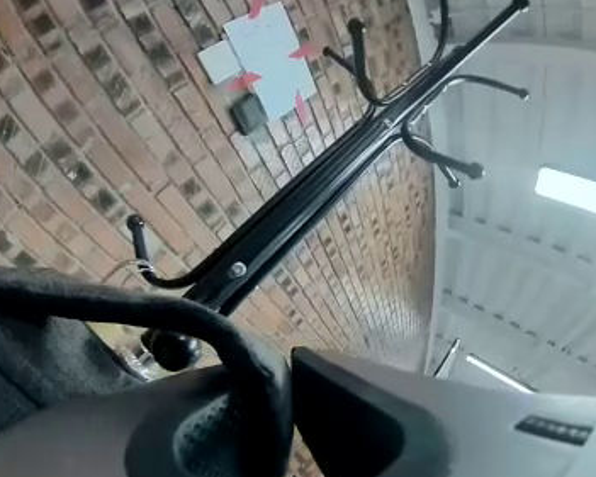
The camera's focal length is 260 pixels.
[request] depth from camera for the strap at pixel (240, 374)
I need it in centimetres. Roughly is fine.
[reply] Somewhere near 8 cm.
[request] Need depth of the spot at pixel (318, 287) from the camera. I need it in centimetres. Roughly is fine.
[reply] Roughly 114 cm.
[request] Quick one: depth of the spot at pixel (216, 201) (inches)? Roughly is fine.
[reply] It's about 27 in away.
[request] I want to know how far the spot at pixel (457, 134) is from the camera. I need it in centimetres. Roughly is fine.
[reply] Estimated at 162 cm.
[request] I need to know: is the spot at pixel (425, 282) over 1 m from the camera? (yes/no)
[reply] Yes.
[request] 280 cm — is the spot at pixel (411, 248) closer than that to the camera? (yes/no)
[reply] Yes.
